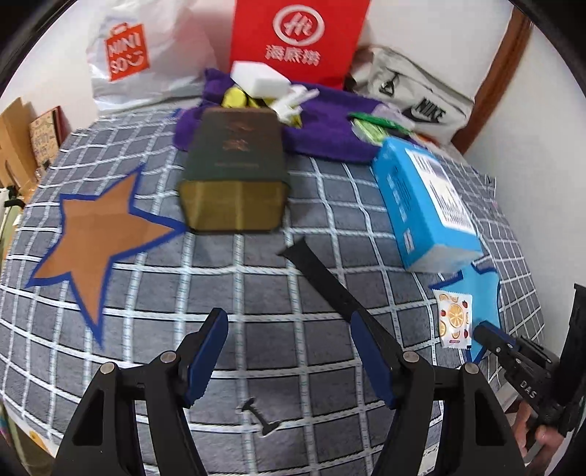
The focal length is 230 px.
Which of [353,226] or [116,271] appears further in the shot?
[353,226]

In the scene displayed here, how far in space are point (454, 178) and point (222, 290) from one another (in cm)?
46.4

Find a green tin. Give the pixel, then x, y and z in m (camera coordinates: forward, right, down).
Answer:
(234, 175), at (0.137, -0.035, -0.051)

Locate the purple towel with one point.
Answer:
[322, 128]

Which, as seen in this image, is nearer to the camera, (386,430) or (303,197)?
(386,430)

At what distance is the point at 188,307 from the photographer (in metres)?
0.148

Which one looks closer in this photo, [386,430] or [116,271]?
[386,430]

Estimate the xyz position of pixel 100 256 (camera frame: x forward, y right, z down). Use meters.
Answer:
(0.148, -0.168, 0.002)

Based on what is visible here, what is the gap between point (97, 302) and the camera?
0.130 meters

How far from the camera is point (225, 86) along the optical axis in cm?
28.7

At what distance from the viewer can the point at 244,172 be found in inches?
5.51

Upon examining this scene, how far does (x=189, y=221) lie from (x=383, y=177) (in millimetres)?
219

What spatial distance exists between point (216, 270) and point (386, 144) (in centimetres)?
23.4

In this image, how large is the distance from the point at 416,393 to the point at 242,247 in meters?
0.160

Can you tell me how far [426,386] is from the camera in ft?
0.180

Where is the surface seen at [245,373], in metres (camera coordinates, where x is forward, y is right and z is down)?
(0.135, -0.029, 0.080)

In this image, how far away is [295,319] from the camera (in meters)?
0.161

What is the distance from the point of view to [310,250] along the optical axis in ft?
0.635

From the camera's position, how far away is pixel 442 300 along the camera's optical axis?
0.616ft
